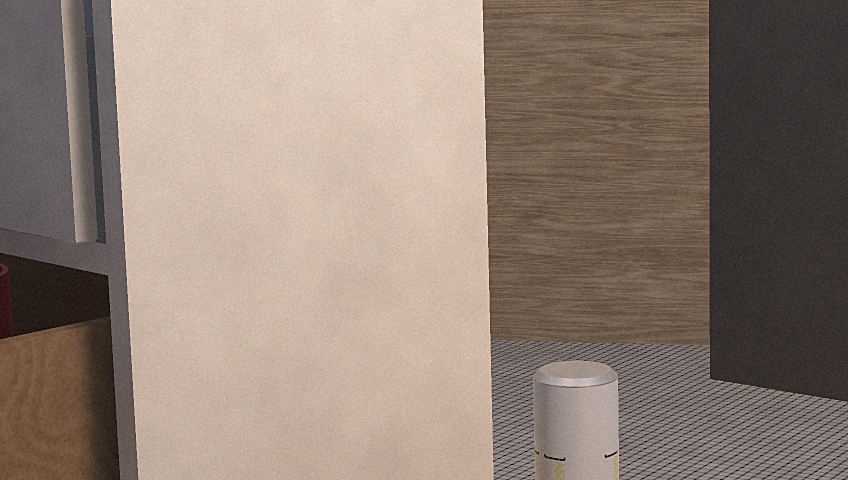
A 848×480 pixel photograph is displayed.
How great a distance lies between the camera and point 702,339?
14.569ft

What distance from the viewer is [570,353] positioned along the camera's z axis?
440.4 centimetres

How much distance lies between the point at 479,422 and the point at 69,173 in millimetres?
289

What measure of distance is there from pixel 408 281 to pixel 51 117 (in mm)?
216

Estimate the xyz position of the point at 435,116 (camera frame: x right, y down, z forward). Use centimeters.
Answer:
(0.6, -6.4, 100.8)

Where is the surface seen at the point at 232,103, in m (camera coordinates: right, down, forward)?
(-0.090, -0.064, 0.913)

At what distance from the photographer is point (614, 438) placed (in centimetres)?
121.5

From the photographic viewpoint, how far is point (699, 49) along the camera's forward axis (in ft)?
14.18

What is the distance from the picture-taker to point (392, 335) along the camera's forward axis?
1004 millimetres

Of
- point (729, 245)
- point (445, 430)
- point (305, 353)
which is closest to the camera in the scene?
point (305, 353)

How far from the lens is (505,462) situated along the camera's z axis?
3.60m

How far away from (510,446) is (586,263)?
34.17 inches

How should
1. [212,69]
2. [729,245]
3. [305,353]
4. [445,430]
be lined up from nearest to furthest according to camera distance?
1. [212,69]
2. [305,353]
3. [445,430]
4. [729,245]

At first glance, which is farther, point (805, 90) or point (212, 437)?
point (805, 90)

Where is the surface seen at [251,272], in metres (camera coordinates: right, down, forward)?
(-0.083, 0.016, 0.933)

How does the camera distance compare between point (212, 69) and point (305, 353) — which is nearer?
point (212, 69)

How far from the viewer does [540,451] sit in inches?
47.94

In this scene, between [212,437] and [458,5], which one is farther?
[458,5]

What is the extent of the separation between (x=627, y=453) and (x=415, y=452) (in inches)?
104.34

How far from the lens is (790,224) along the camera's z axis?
1116 mm

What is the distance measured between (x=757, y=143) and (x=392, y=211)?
247mm

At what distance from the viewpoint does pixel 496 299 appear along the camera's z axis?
4535 millimetres

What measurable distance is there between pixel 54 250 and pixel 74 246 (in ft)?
0.06
